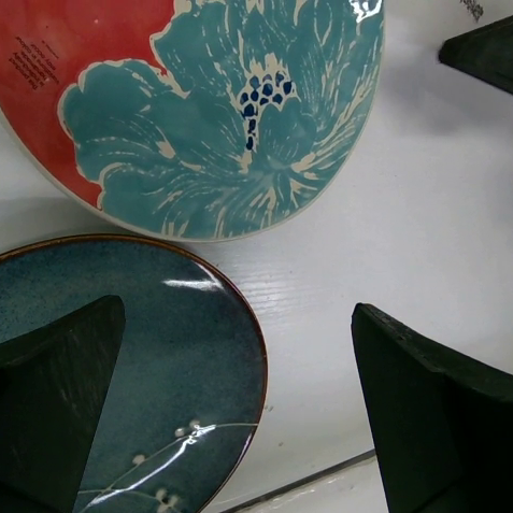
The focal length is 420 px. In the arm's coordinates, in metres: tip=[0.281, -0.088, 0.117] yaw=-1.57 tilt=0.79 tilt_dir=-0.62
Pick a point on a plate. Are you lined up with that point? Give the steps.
Plate: pixel (196, 119)
Going straight down, the gripper lands at: (162, 257)
Offset right in the image ≈ 0.026 m
Offset up in the image ≈ 0.069 m
Image right, in the arm's axes = (cos(yaw), sin(yaw)) = (cos(-1.57), sin(-1.57)) = (0.001, -1.000)
Image up, in the arm's axes = (-sin(yaw), cos(yaw)) = (1.000, 0.001)
Move = offset right × image right + offset up × image up = 0.026 × (0.001, -1.000) + 0.069 × (1.000, 0.001) = (0.069, -0.026) m
Goal = tip + move = (0.281, -0.088) + (0.069, -0.026) = (0.350, -0.114) m
Distance to move = √(0.069² + (-0.026)²) = 0.074 m
Lined up (within 0.02 m)? 0.074 ≥ 0.02, so no
